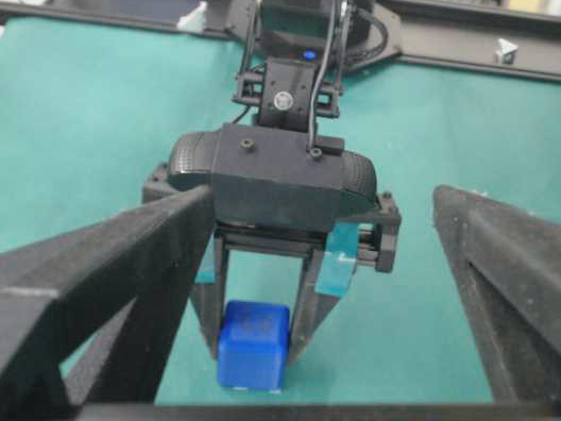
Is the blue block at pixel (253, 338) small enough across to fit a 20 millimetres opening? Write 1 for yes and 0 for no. 0
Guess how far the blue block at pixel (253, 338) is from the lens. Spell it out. Three hundred seventy-eight millimetres.
